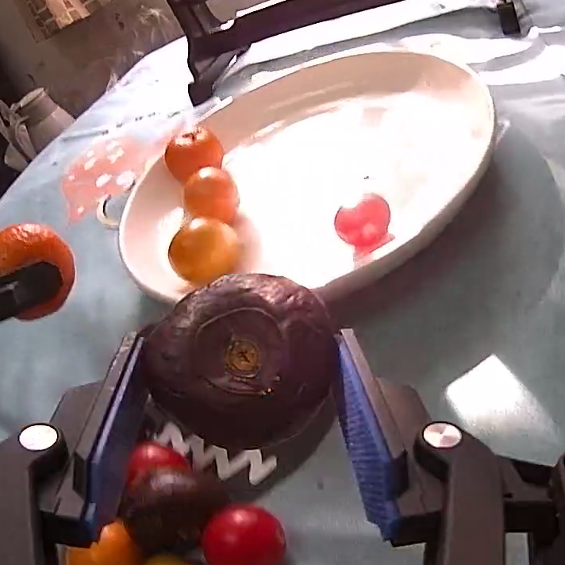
Smaller in real life: the red cherry tomato @ column 242, row 542 or the dark wrinkled passion fruit @ column 242, row 359? -> the red cherry tomato
With the camera as the reference point, is the white oval plate @ column 401, row 126 closer or farther than the red cherry tomato @ column 242, row 542? -> farther
From the camera's view, to reach the white oval plate @ column 401, row 126, which way must the dark wrinkled passion fruit @ column 242, row 359 travel horizontally? -> right
For the white oval plate @ column 401, row 126 to reach the dark wrinkled passion fruit @ column 242, row 359, which depth direction relative to the camera is needed: farther or closer? -> closer
Assuming the red cherry tomato @ column 242, row 542 stays put, should the white oval plate @ column 401, row 126 be carried down or up in the picture to reach it? -> down
Across the image, toward the white oval plate @ column 401, row 126, which way does the red cherry tomato @ column 242, row 542 need to go? Left or right? -> right
Measured from the red cherry tomato @ column 242, row 542, is the dark wrinkled passion fruit @ column 242, row 359 up or down in the camera frame? -> up
